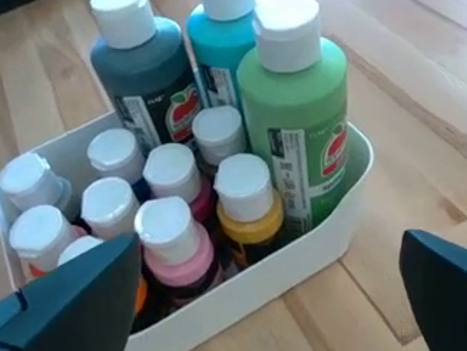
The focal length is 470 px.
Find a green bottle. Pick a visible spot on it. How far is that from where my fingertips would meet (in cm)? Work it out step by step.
Where the fingertips would meet: pixel (284, 254), depth ≈ 10.9 cm
Green bottle: pixel (292, 69), depth ≈ 19.6 cm
Ahead = object depth - fingertip depth = 19.6 - 10.9 = 8.7 cm
Right of the fingertips ≈ 1.2 cm
Down from the fingertips ≈ -6.3 cm
Total distance = √(ahead² + right² + down²) = √(8.7² + 1.2² + (-6.3)²) = 10.8 cm
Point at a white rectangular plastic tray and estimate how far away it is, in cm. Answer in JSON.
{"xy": [156, 345], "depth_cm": 24.7}
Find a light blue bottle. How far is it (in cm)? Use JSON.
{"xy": [219, 23], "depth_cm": 23.3}
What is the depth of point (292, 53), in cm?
19.0
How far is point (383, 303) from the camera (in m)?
0.28
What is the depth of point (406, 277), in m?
0.11
